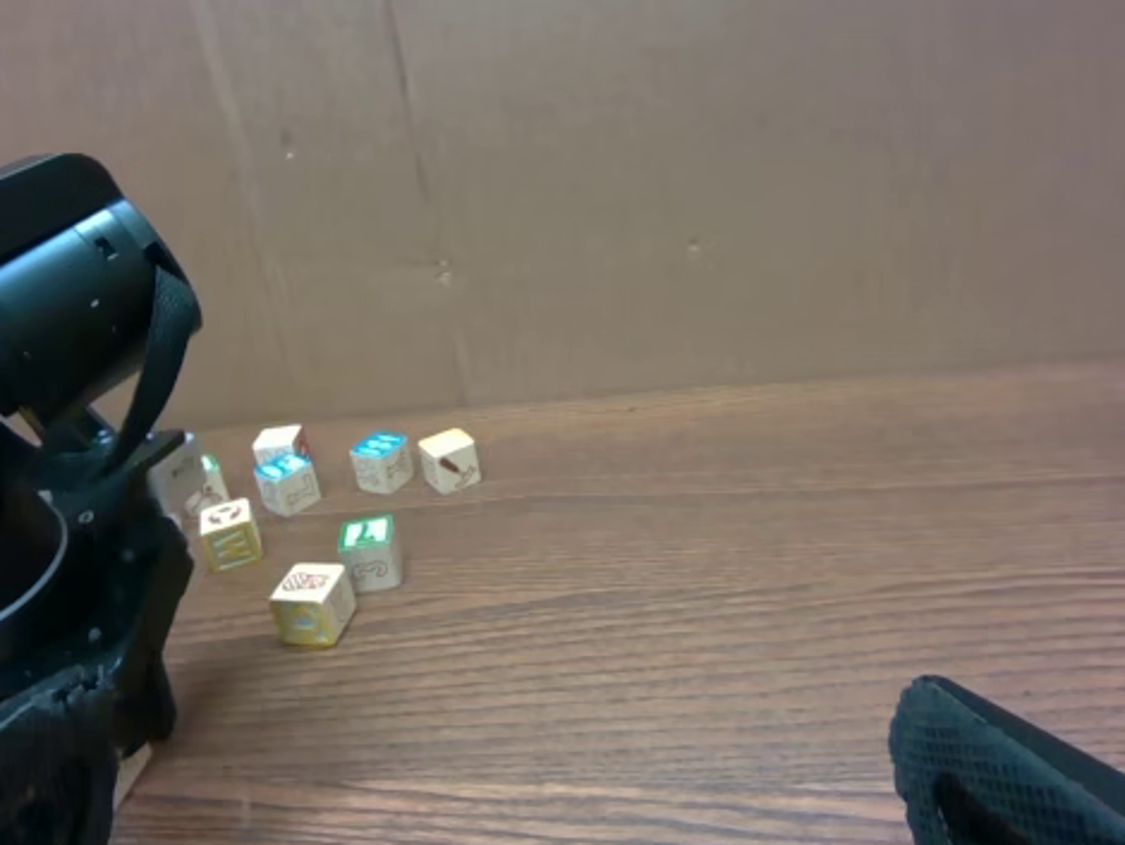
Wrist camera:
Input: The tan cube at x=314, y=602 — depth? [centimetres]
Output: 38.9 cm
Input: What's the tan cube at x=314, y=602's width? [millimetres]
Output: 42 mm
